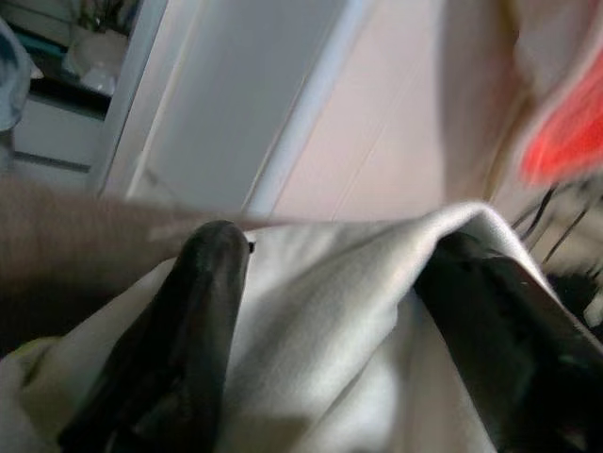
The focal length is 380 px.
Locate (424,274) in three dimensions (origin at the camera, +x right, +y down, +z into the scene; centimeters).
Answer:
(2.8, 1.2, 8.9)

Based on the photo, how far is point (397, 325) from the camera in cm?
8.9

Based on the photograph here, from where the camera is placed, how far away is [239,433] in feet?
0.233

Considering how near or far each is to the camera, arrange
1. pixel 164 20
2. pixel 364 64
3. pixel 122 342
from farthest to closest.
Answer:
1. pixel 164 20
2. pixel 364 64
3. pixel 122 342

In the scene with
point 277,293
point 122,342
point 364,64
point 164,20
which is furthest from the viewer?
point 164,20

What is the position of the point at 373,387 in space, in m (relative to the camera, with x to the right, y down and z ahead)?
(0.015, 0.036, 0.082)

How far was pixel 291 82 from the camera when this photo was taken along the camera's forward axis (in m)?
0.201

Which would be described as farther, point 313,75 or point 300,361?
point 313,75

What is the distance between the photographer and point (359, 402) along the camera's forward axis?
8.0 centimetres

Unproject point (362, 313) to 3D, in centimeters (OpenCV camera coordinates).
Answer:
(1.2, 1.8, 7.6)

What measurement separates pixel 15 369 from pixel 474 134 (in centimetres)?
26.7

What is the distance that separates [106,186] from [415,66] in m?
0.215

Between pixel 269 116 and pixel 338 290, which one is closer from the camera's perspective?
pixel 338 290

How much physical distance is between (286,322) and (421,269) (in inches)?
1.27

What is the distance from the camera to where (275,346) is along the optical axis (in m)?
0.078

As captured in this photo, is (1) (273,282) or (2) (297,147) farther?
(2) (297,147)

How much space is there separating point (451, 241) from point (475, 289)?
1.5cm

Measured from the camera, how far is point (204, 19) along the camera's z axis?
0.805 feet

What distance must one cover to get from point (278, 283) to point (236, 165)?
0.129 meters

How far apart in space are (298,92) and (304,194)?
5.3 centimetres

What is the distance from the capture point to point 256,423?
71mm

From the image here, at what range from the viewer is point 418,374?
85 millimetres

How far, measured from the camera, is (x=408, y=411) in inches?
3.31
